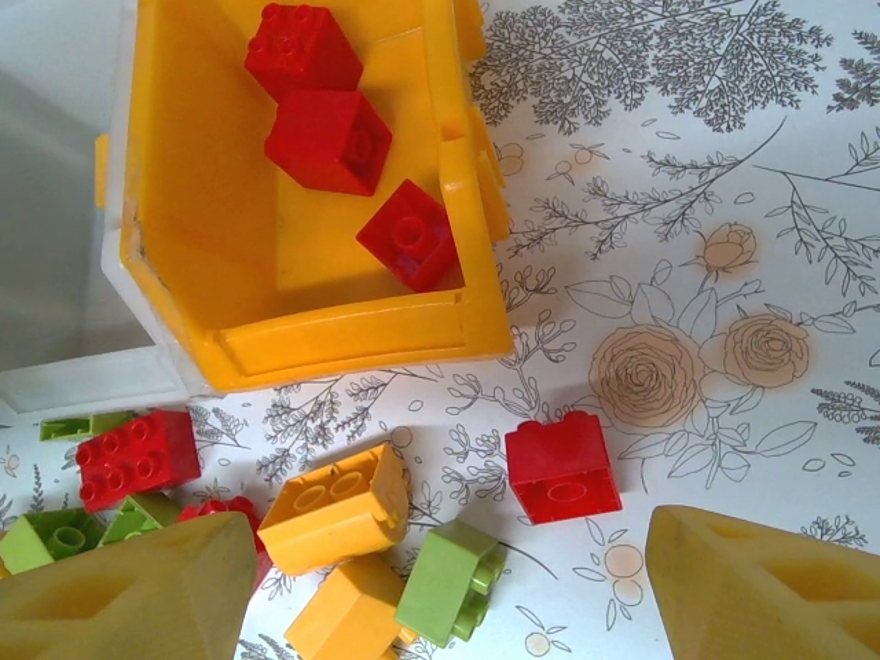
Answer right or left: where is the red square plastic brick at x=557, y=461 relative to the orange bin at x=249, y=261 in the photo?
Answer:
right
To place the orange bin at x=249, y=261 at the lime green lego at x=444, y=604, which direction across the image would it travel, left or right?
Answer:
right
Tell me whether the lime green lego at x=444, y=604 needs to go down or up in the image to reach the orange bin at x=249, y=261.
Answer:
up
